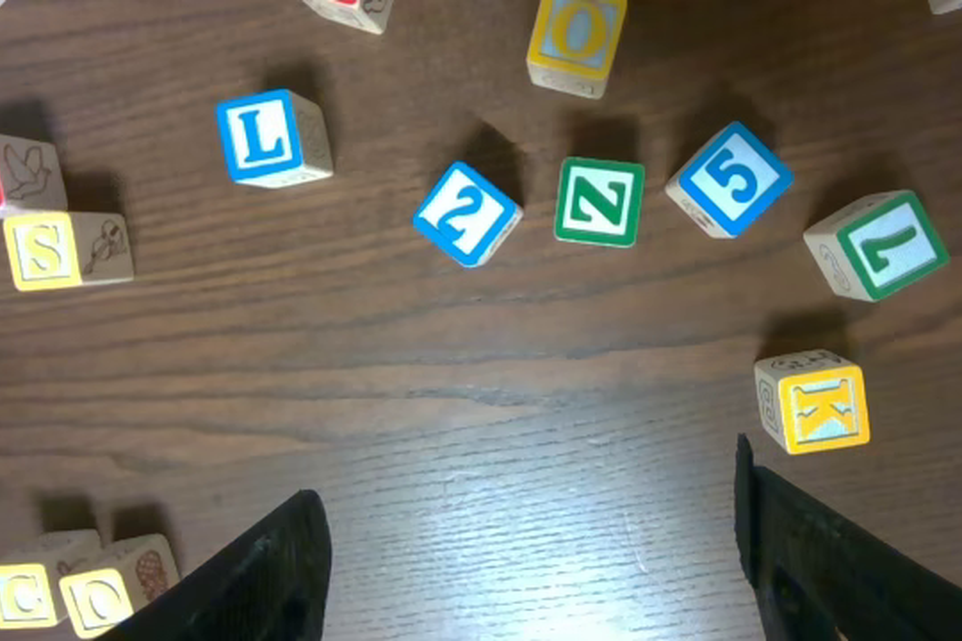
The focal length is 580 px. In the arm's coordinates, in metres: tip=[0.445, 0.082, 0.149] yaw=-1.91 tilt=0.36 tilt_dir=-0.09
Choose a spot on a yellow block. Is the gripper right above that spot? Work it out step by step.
Yellow block: pixel (38, 232)
Where the gripper would land: (552, 370)
Offset right in the image ≈ -0.207 m
Offset up in the image ≈ 0.057 m
Image right, in the arm's axes = (cos(yaw), sin(yaw)) = (cos(-1.91), sin(-1.91)) = (-0.333, -0.943)
Image up, in the arm's axes = (-sin(yaw), cos(yaw)) = (0.943, -0.333)
Move = offset right × image right + offset up × image up = -0.207 × (-0.333, -0.943) + 0.057 × (0.943, -0.333) = (0.123, 0.176) m
New position = tip + move = (0.445, 0.082) + (0.123, 0.176) = (0.568, 0.258) m
Length of the move = √(0.123² + 0.176²) = 0.215 m
Lined up (within 0.02 m)? 0.215 ≥ 0.02, so no
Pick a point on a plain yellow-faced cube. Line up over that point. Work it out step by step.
Plain yellow-faced cube: pixel (22, 577)
Where the gripper would land: (552, 370)
Offset right in the image ≈ -0.233 m
Offset up in the image ≈ -0.094 m
Image right, in the arm's axes = (cos(yaw), sin(yaw)) = (cos(-1.91), sin(-1.91)) = (-0.333, -0.943)
Image up, in the arm's axes = (-sin(yaw), cos(yaw)) = (0.943, -0.333)
Move = offset right × image right + offset up × image up = -0.233 × (-0.333, -0.943) + (-0.094) × (0.943, -0.333) = (-0.011, 0.251) m
New position = tip + move = (0.445, 0.082) + (-0.011, 0.251) = (0.434, 0.333) m
Length of the move = √((-0.011)² + 0.251²) = 0.251 m
Lined up already (within 0.02 m)? 0.251 ≥ 0.02, so no
